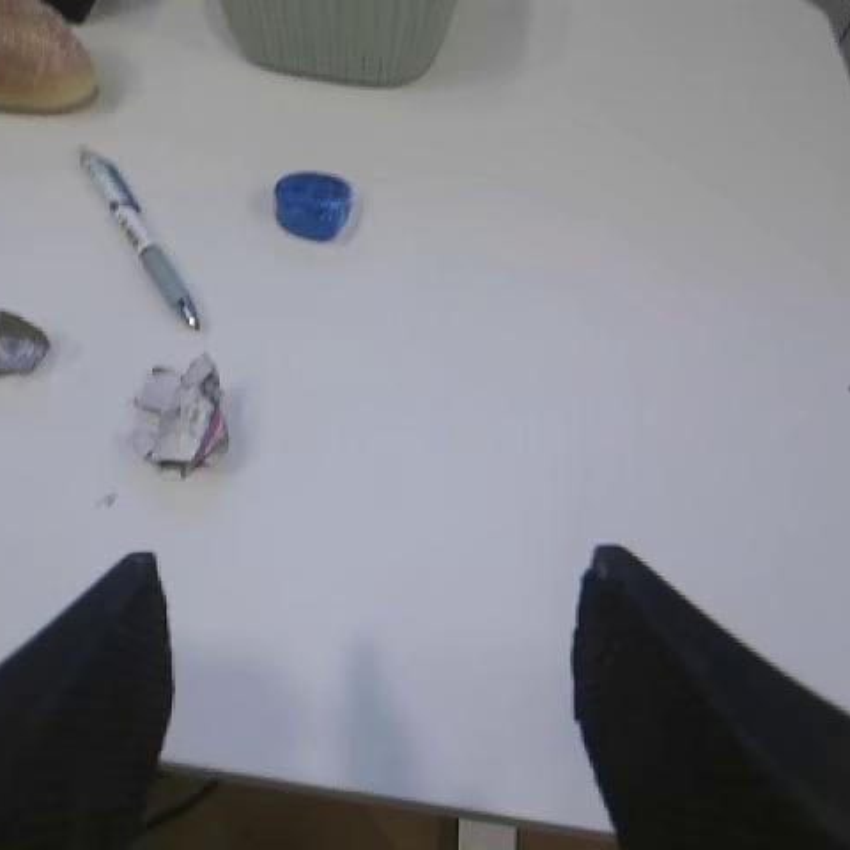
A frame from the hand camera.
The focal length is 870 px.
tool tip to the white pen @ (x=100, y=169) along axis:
15 in.
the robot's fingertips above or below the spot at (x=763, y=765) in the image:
Above.
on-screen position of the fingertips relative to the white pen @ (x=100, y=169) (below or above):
Below.
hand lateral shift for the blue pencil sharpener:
Left: 1 in.
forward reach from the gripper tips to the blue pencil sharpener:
14 in.
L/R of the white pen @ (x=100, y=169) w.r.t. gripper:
Left.
